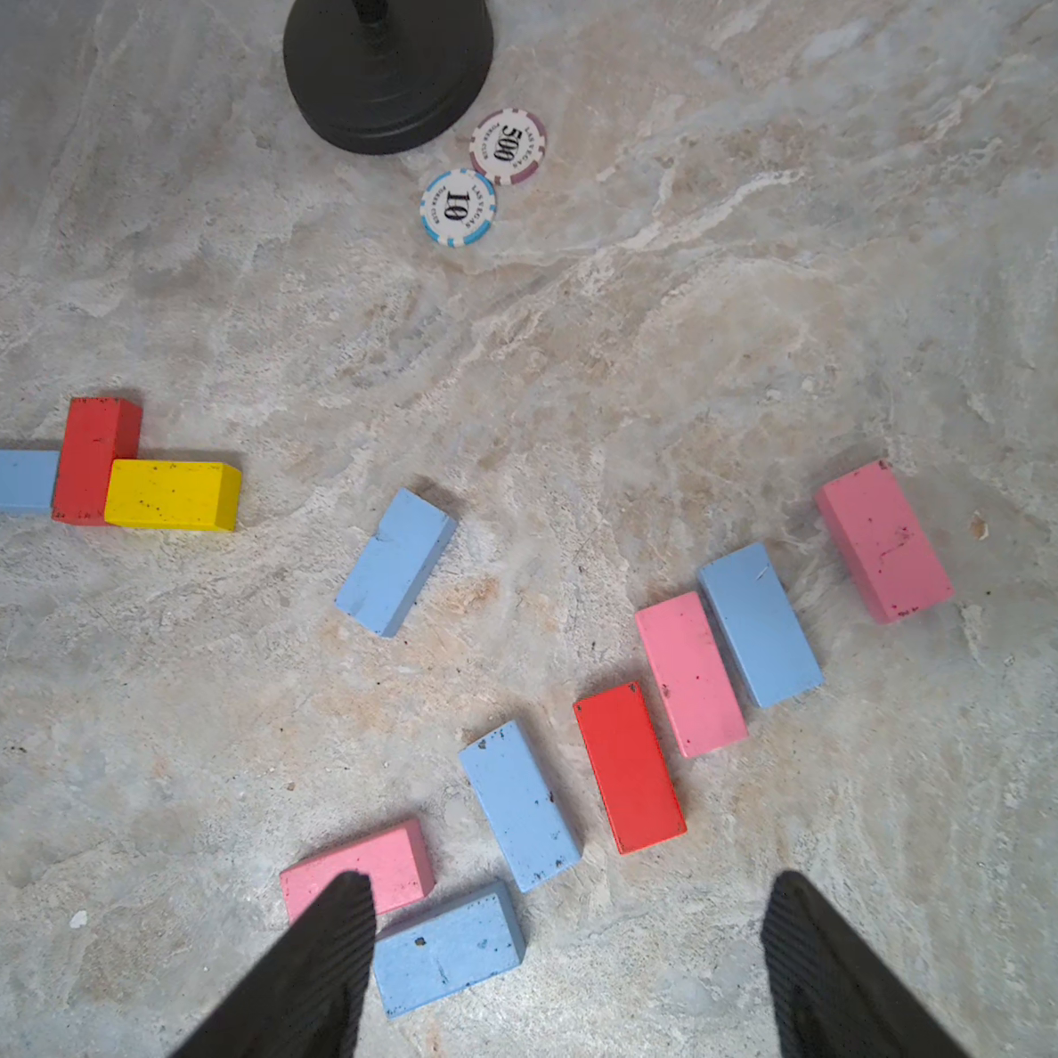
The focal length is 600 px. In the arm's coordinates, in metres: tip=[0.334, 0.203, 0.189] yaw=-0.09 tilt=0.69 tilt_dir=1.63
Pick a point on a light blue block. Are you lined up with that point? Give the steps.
Light blue block: at (4, 479)
Going straight down, the gripper lands at: (615, 769)
Offset right in the image ≈ -0.313 m
Offset up in the image ≈ 0.128 m
Image right, in the arm's axes = (cos(yaw), sin(yaw)) = (cos(-0.09), sin(-0.09)) = (0.996, -0.090)
Image up, in the arm's axes = (-sin(yaw), cos(yaw)) = (0.090, 0.996)
Move = offset right × image right + offset up × image up = -0.313 × (0.996, -0.090) + 0.128 × (0.090, 0.996) = (-0.300, 0.156) m
New position = tip + move = (0.334, 0.203) + (-0.300, 0.156) = (0.034, 0.359) m
Length of the move = √((-0.300)² + 0.156²) = 0.338 m
Lined up (within 0.02 m)? 0.338 ≥ 0.02, so no
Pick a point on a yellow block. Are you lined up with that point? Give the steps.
Yellow block: at (174, 495)
Going straight down, the gripper lands at: (615, 769)
Offset right in the image ≈ -0.214 m
Offset up in the image ≈ 0.116 m
Image right, in the arm's axes = (cos(yaw), sin(yaw)) = (cos(-0.09), sin(-0.09)) = (0.996, -0.090)
Image up, in the arm's axes = (-sin(yaw), cos(yaw)) = (0.090, 0.996)
Move = offset right × image right + offset up × image up = -0.214 × (0.996, -0.090) + 0.116 × (0.090, 0.996) = (-0.203, 0.135) m
New position = tip + move = (0.334, 0.203) + (-0.203, 0.135) = (0.131, 0.338) m
Length of the move = √((-0.203)² + 0.135²) = 0.244 m
Lined up (within 0.02 m)? 0.244 ≥ 0.02, so no
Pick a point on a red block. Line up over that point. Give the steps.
Red block: at (90, 457)
Going straight down, the gripper lands at: (615, 769)
Offset right in the image ≈ -0.263 m
Offset up in the image ≈ 0.137 m
Image right, in the arm's axes = (cos(yaw), sin(yaw)) = (cos(-0.09), sin(-0.09)) = (0.996, -0.090)
Image up, in the arm's axes = (-sin(yaw), cos(yaw)) = (0.090, 0.996)
Move = offset right × image right + offset up × image up = -0.263 × (0.996, -0.090) + 0.137 × (0.090, 0.996) = (-0.250, 0.160) m
New position = tip + move = (0.334, 0.203) + (-0.250, 0.160) = (0.084, 0.363) m
Length of the move = √((-0.250)² + 0.160²) = 0.297 m
Already lined up (within 0.02 m)? 0.297 ≥ 0.02, so no
